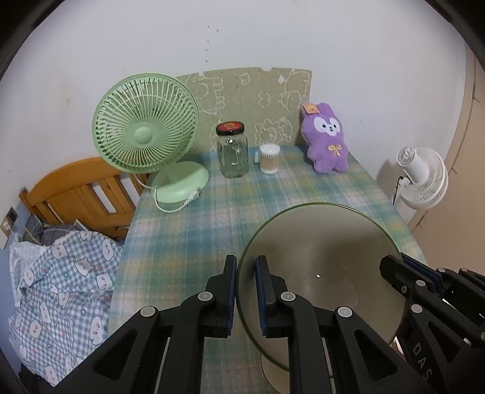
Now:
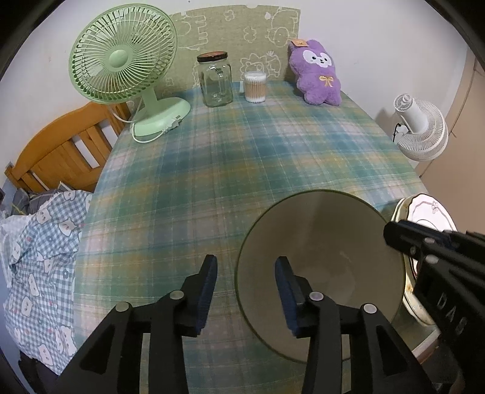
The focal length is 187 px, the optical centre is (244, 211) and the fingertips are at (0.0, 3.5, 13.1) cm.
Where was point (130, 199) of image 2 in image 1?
[160, 270]
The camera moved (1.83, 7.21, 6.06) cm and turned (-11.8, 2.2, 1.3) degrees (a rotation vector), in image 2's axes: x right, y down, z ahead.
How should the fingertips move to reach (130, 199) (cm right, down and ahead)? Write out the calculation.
Same point in image 1: (160, 270)
Lens distortion: too large to triangulate
Depth by eye ≈ 27.3 cm
Right of the camera ≈ -19.2 cm
Down from the camera ≈ -2.0 cm
Offset = (right, down, depth) − fingertips = (-19.2, -2.0, 27.3) − (0.0, 3.5, 13.1) = (-19.2, -5.5, 14.2) cm
If I closed now, would that point be between the fingertips? no
